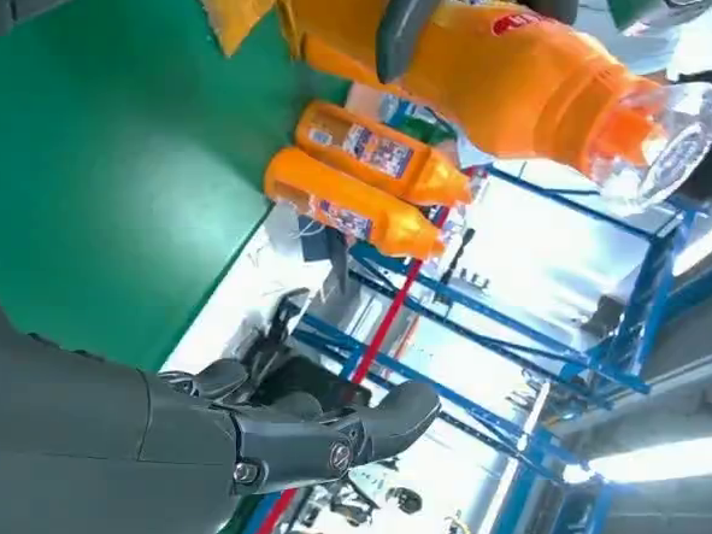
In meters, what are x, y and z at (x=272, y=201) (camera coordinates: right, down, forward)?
(-0.137, -0.106, 0.842)

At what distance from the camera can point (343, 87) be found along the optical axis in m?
0.88

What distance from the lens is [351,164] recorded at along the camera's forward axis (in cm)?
76.5

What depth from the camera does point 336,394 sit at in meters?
2.04

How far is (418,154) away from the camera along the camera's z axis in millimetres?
746

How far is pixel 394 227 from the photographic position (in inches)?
26.73

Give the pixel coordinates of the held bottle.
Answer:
(511,80)

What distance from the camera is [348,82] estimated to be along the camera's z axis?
89.4 cm

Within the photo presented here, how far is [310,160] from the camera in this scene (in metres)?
0.75

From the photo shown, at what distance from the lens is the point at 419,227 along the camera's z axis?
69.1 centimetres
